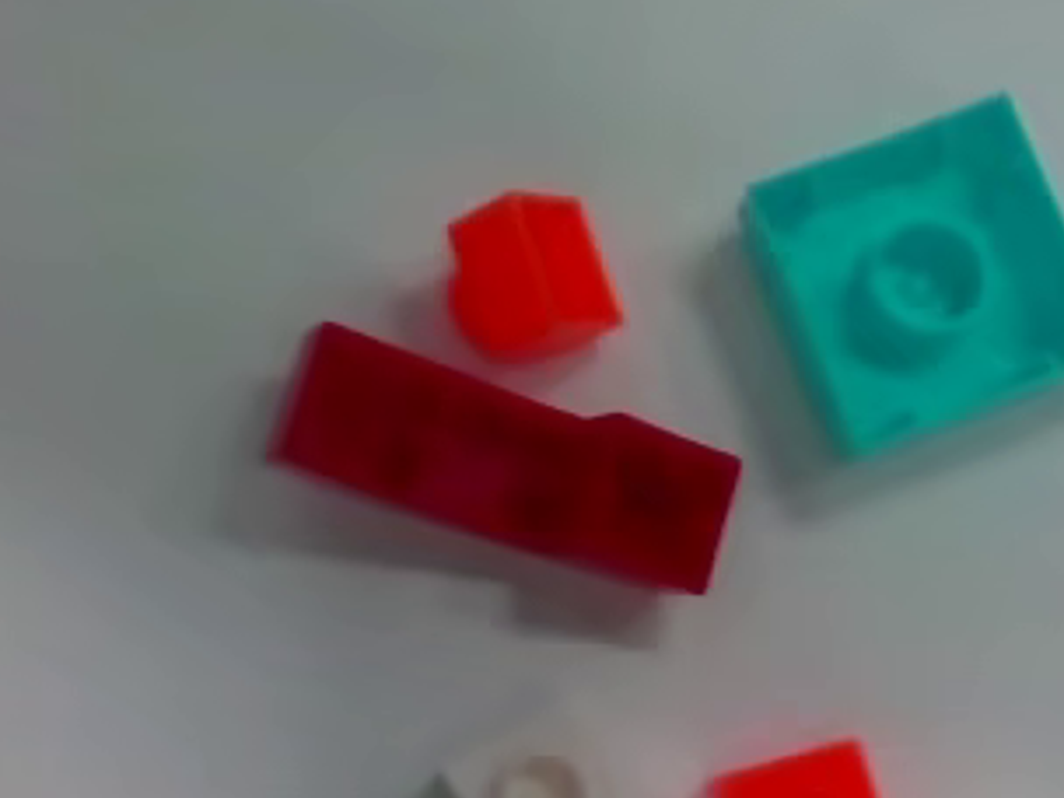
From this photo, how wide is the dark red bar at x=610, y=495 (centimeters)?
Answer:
1.6
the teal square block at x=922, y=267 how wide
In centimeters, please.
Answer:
3.3
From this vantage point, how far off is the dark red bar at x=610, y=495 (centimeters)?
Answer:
22.6
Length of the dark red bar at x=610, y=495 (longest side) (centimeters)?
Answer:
4.8
